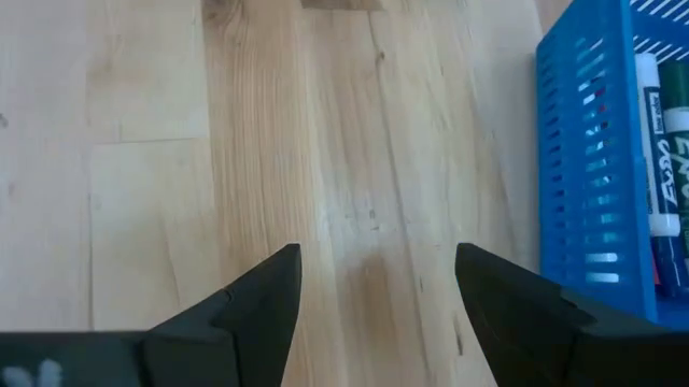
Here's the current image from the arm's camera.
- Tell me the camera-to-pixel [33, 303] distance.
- roughly 4.6 inches
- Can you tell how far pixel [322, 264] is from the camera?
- roughly 5.6 inches
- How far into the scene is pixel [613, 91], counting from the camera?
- roughly 5.0 inches
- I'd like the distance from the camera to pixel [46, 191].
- roughly 4.9 inches
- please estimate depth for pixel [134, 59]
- roughly 5.5 inches
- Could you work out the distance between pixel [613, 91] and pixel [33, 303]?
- roughly 8.6 inches
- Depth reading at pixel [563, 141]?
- roughly 6.1 inches
